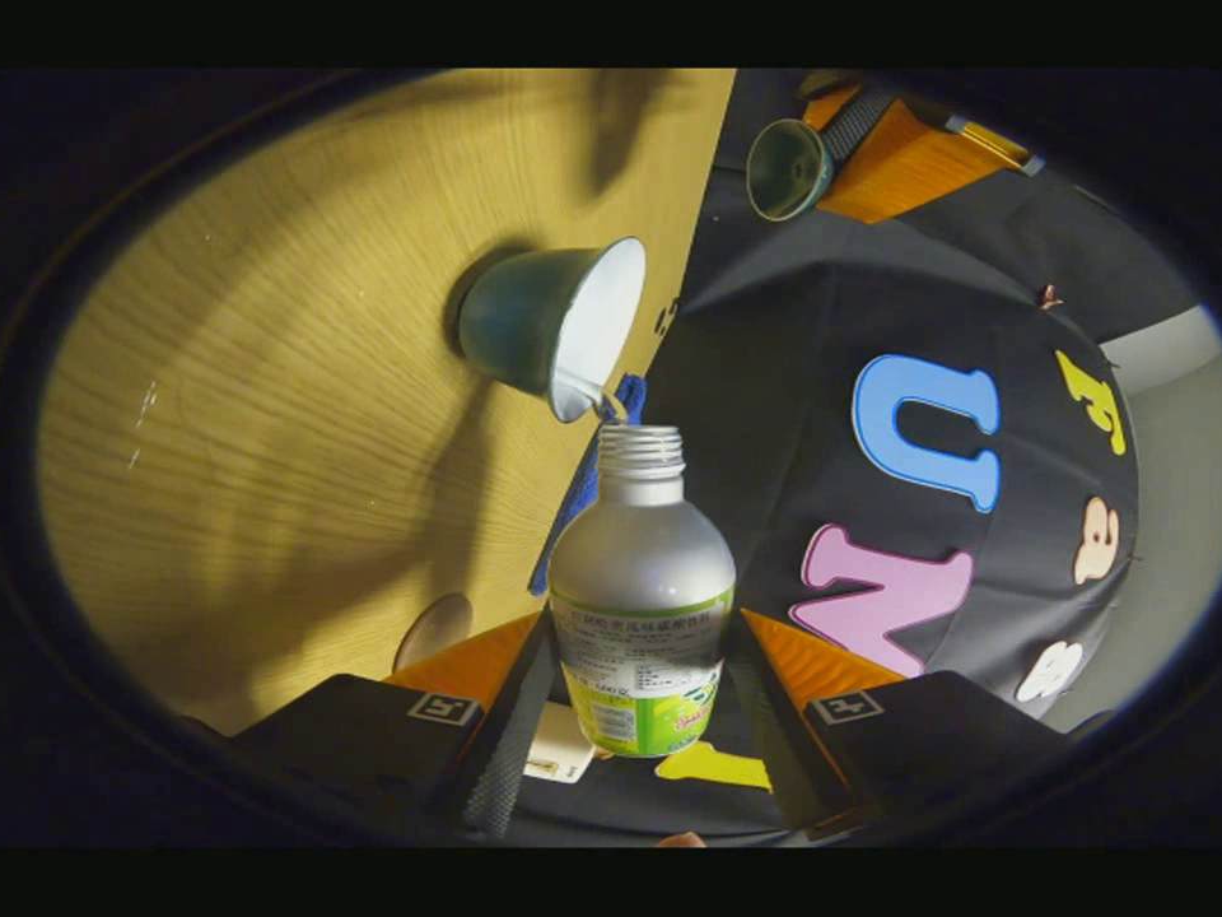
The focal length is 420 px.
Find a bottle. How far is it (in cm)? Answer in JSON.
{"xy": [642, 564], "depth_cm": 11.4}
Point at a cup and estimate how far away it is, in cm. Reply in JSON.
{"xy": [551, 303], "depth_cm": 9.9}
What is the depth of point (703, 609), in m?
0.117
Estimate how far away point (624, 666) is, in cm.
11.9
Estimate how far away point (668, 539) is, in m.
0.118
